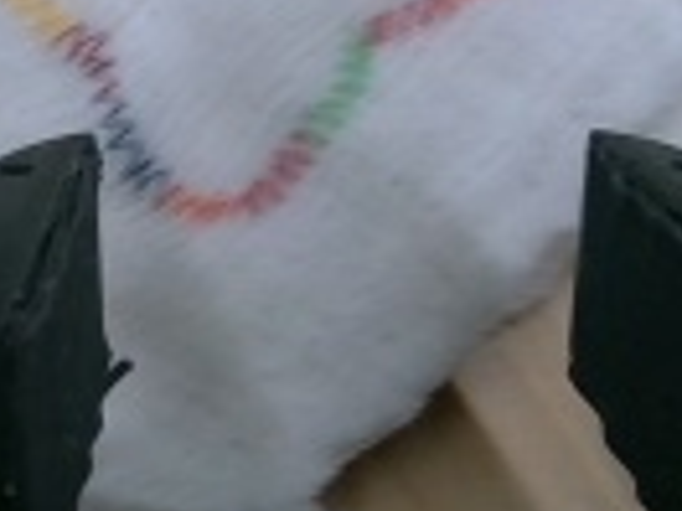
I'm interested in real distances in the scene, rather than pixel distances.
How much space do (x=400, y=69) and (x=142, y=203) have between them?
1.27 inches

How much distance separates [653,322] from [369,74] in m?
0.047

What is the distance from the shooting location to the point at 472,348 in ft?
0.393

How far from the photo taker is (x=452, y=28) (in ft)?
0.412

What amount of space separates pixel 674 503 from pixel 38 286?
47 mm

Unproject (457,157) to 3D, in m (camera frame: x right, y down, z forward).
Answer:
(0.012, -0.010, 0.117)

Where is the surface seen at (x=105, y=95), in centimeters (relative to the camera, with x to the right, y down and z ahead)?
(-2.5, -1.7, 11.6)

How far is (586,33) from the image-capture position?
0.128m

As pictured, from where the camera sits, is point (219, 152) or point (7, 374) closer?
point (7, 374)

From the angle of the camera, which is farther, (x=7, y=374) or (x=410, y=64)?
(x=410, y=64)

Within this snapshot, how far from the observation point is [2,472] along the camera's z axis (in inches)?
2.66

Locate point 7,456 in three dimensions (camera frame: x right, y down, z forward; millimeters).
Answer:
(-20, 12, 68)

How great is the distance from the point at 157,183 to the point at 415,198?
2.6cm

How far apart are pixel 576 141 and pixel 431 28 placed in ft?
0.066

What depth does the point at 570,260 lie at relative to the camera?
0.117m

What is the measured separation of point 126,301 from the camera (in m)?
0.105

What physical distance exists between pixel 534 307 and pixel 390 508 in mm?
26

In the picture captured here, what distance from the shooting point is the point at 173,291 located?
10.6 cm

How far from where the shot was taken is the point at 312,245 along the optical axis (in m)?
0.110

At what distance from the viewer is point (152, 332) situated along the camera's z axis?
10.4cm
